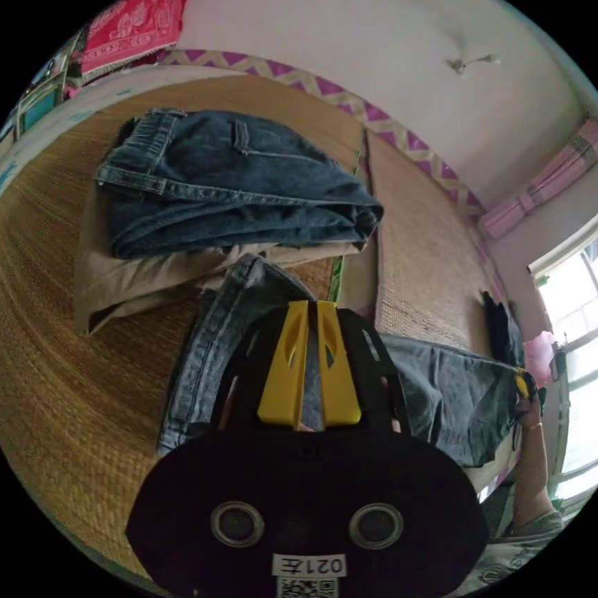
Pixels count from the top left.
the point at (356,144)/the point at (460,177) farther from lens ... point at (460,177)
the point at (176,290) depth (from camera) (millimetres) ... 206
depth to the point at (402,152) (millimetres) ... 1274
